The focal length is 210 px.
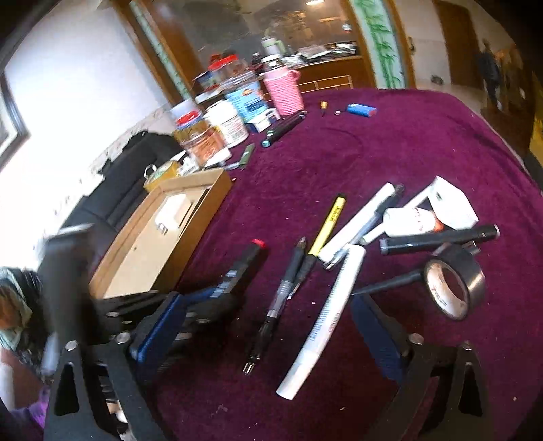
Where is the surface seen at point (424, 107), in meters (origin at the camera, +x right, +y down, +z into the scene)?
(0.384, -0.313, 0.332)

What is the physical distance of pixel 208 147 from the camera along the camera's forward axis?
0.44 metres

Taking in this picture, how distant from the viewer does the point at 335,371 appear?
12.9cm

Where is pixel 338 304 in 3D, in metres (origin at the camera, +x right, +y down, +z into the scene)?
(0.057, 0.058, 0.157)

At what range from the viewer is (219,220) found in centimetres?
30.8

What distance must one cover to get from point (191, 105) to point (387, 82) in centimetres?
120.3

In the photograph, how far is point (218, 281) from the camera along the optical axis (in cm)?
23.2

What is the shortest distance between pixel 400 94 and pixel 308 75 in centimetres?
74.4

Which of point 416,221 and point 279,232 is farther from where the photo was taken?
point 279,232

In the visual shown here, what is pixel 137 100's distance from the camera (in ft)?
4.23

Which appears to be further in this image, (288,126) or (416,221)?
(288,126)

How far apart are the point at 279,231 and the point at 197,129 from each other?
33.5 centimetres

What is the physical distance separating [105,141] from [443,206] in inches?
74.04

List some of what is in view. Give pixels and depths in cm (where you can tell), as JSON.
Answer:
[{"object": "white tube", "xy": [325, 319], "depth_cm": 15.2}, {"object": "clear-barrelled pen", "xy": [274, 306]}]

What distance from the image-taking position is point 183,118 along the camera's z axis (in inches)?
15.72

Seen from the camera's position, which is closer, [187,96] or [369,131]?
[369,131]

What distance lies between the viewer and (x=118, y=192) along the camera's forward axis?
1.09m

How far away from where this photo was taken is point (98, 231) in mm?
964
